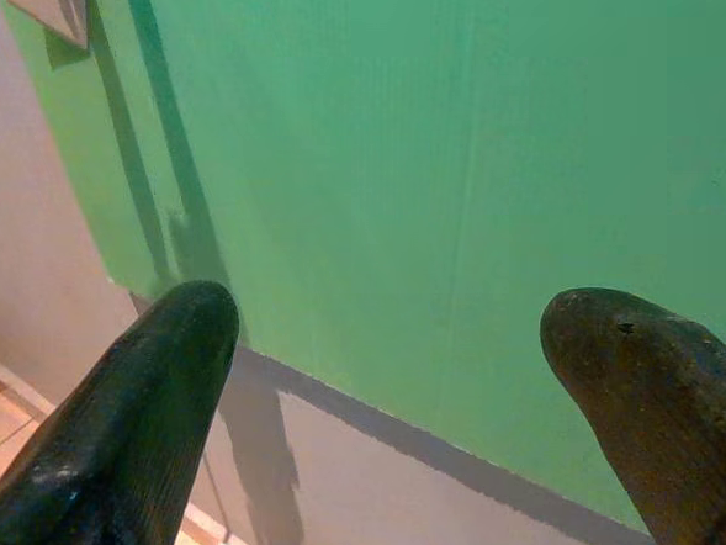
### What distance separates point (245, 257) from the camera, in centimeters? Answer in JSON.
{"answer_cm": 30.1}

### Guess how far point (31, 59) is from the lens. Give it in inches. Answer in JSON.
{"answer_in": 11.9}

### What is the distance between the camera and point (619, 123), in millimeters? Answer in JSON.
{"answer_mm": 166}

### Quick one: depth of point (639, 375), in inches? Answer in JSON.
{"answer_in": 2.9}

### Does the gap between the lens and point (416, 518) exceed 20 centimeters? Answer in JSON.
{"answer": true}

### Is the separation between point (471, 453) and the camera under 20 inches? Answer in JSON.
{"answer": true}

